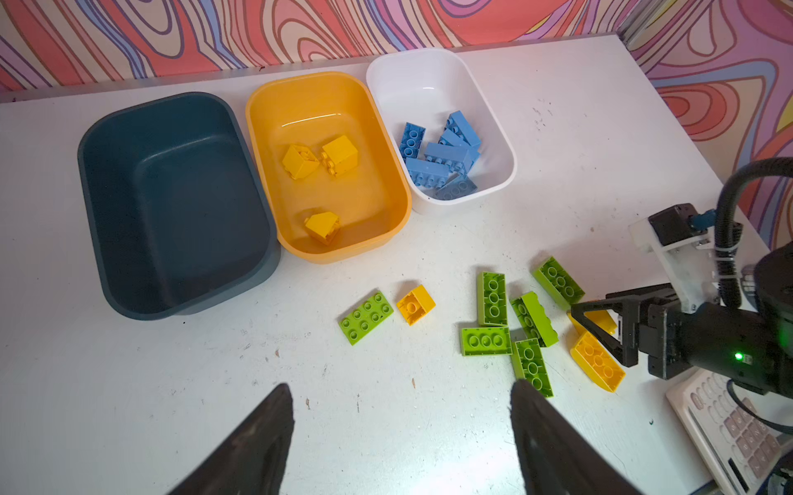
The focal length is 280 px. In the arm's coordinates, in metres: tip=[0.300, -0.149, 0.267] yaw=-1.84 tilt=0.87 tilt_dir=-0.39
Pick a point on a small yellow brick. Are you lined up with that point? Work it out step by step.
Small yellow brick: pixel (415, 304)
Where the gripper would land if lowered vertically: (365, 378)
Error right in the image ≈ 0.059 m
Error up in the image ≈ 0.080 m
Image right, in the arm's axes = (cos(yaw), sin(yaw)) = (cos(-1.84), sin(-1.84)) = (-0.266, -0.964)
Image up, in the arm's axes = (-sin(yaw), cos(yaw)) = (0.964, -0.266)
Move = error right · image right + error up · image up = 0.059 · (-0.266, -0.964) + 0.080 · (0.964, -0.266) = (0.061, -0.078) m
Goal = tip + move = (0.300, -0.149) + (0.061, -0.078) = (0.361, -0.227) m
Distance to move = √(0.061² + (-0.078)²) = 0.099 m
Lined up (within 0.02 m)? 0.099 ≥ 0.02, so no
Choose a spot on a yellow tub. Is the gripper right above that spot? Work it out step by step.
Yellow tub: pixel (300, 81)
Where the gripper would land if lowered vertically: (365, 378)
Error right in the image ≈ -0.105 m
Error up in the image ≈ 0.351 m
Image right, in the arm's axes = (cos(yaw), sin(yaw)) = (cos(-1.84), sin(-1.84)) = (-0.266, -0.964)
Image up, in the arm's axes = (-sin(yaw), cos(yaw)) = (0.964, -0.266)
Move = error right · image right + error up · image up = -0.105 · (-0.266, -0.964) + 0.351 · (0.964, -0.266) = (0.366, 0.008) m
Goal = tip + move = (0.300, -0.149) + (0.366, 0.008) = (0.666, -0.141) m
Distance to move = √(0.366² + 0.008²) = 0.366 m
Lined up (within 0.02 m)? 0.366 ≥ 0.02, so no
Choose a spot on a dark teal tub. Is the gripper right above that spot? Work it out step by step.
Dark teal tub: pixel (83, 158)
Where the gripper would land if lowered vertically: (365, 378)
Error right in the image ≈ -0.317 m
Error up in the image ≈ 0.210 m
Image right, in the arm's axes = (cos(yaw), sin(yaw)) = (cos(-1.84), sin(-1.84)) = (-0.266, -0.964)
Image up, in the arm's axes = (-sin(yaw), cos(yaw)) = (0.964, -0.266)
Move = error right · image right + error up · image up = -0.317 · (-0.266, -0.964) + 0.210 · (0.964, -0.266) = (0.287, 0.250) m
Goal = tip + move = (0.300, -0.149) + (0.287, 0.250) = (0.587, 0.101) m
Distance to move = √(0.287² + 0.250²) = 0.381 m
Lined up (within 0.02 m)? 0.381 ≥ 0.02, so no
